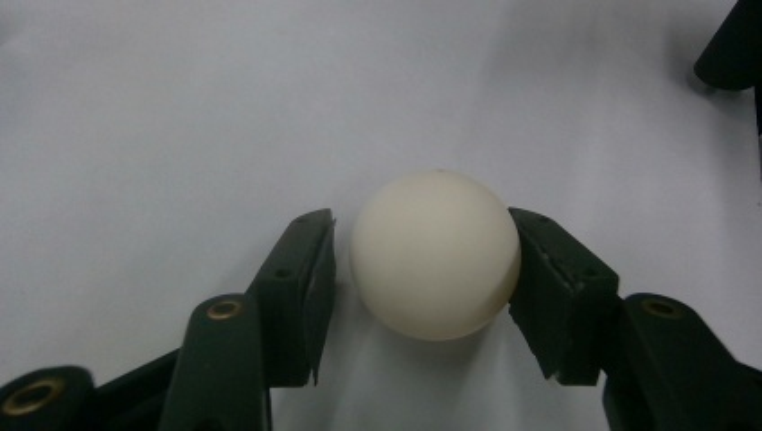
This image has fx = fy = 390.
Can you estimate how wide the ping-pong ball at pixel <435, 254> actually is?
About 34 millimeters.
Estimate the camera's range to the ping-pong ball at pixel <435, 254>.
About 70 millimeters.
